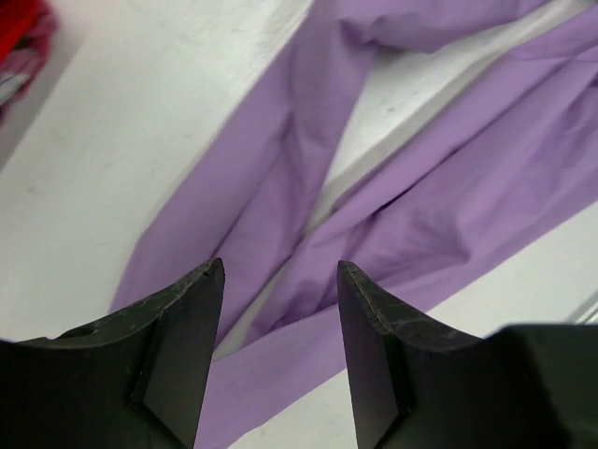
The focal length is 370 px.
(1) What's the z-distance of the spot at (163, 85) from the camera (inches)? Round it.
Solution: 10 in
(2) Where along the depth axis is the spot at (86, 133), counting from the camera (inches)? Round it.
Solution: 10 in
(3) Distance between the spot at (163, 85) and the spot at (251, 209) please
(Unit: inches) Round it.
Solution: 4 in
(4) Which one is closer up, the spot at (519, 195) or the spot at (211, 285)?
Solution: the spot at (211, 285)
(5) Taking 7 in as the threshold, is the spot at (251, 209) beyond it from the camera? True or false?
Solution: true
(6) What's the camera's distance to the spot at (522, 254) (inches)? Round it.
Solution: 12 in
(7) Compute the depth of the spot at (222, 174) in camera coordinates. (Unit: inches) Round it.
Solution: 11 in
